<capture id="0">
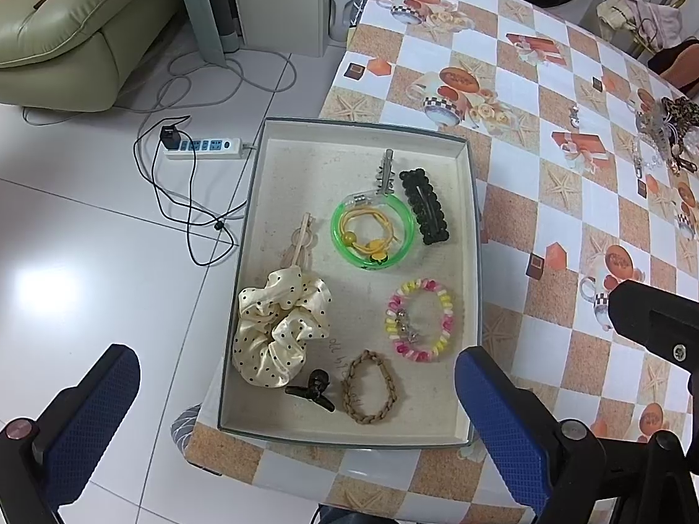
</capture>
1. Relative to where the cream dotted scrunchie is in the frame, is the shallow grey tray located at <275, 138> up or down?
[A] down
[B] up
[B] up
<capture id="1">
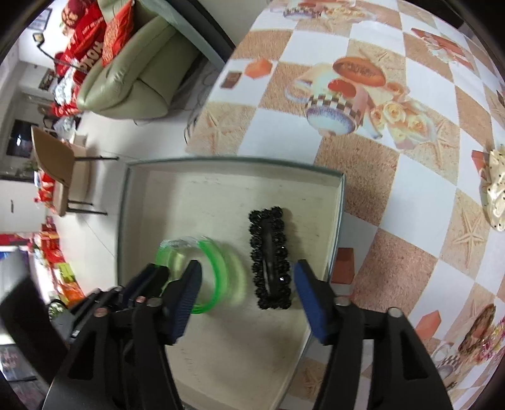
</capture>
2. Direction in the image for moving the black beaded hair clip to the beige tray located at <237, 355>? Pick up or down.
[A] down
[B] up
[A] down
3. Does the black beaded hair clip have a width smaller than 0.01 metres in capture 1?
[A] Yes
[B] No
[B] No
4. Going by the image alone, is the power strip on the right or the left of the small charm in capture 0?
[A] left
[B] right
[A] left
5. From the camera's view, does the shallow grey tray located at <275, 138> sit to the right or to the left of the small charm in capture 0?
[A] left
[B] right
[A] left
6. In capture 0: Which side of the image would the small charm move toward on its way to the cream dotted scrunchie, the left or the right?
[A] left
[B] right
[A] left
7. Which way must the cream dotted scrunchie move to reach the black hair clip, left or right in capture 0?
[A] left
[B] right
[B] right
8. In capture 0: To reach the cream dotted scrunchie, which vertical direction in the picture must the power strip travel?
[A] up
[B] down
[B] down
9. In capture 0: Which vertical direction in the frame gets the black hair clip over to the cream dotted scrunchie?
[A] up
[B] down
[B] down
